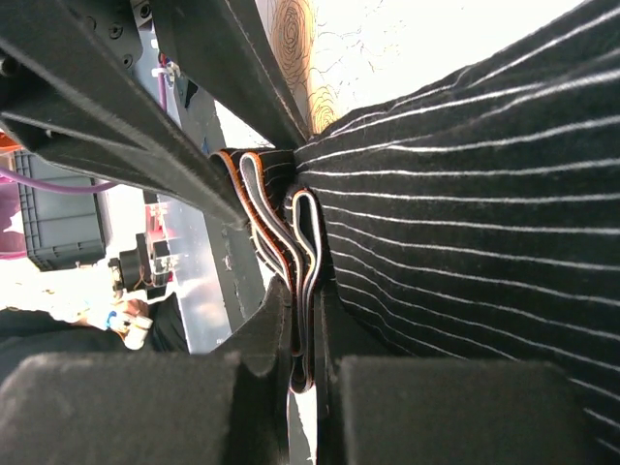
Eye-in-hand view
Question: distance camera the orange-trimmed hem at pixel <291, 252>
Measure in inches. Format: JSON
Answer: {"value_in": 5.0}

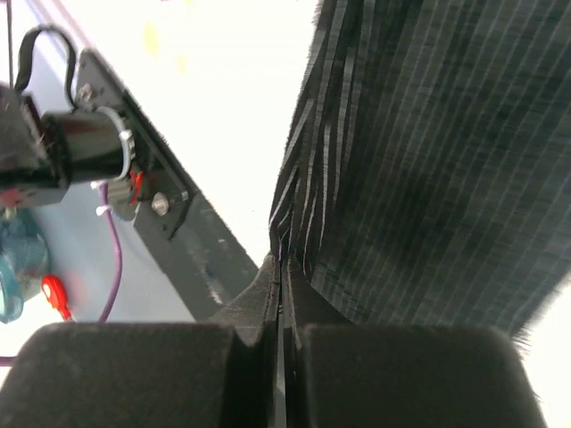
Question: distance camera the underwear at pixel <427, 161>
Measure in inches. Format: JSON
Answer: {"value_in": 6.1}

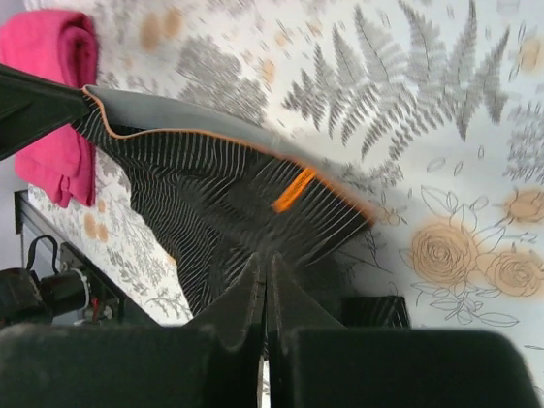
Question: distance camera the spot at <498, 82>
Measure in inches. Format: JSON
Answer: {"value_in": 8.3}

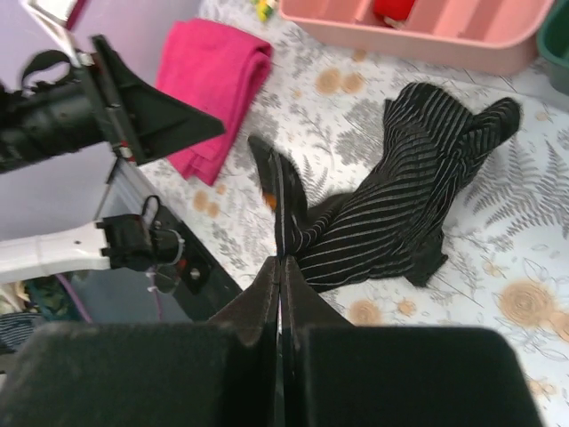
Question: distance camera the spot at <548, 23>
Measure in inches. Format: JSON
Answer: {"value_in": 11.0}

